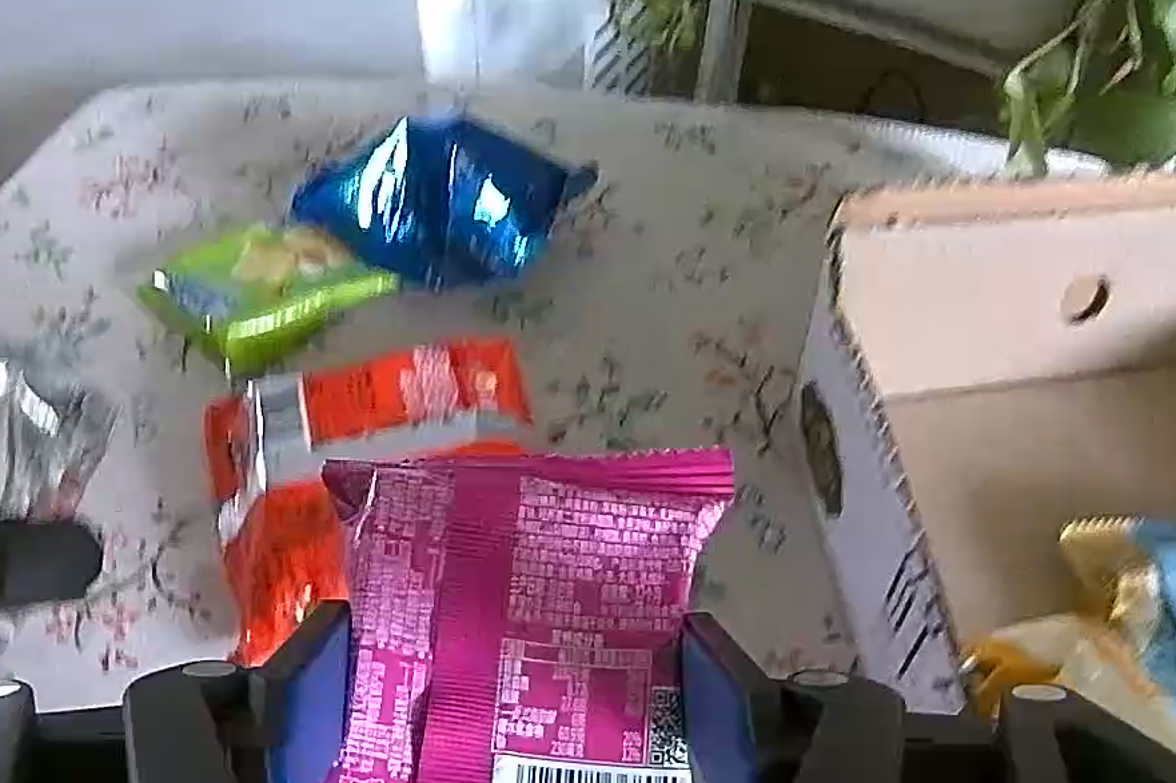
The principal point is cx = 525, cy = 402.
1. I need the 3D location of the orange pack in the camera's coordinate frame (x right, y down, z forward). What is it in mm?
(-22, 0, 278)
